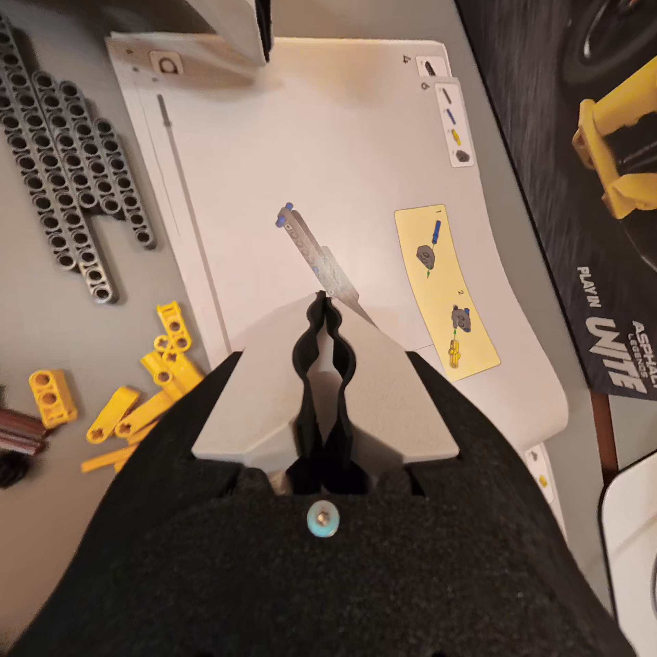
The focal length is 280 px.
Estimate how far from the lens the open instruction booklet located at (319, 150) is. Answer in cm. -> about 15.2 centimeters
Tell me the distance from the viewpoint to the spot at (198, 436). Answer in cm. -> about 6.8 centimeters
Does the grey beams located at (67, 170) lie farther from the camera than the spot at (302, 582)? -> yes
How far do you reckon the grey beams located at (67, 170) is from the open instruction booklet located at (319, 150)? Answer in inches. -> about 4.5 inches
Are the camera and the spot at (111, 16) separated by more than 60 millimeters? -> yes
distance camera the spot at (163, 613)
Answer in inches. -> about 1.6 inches
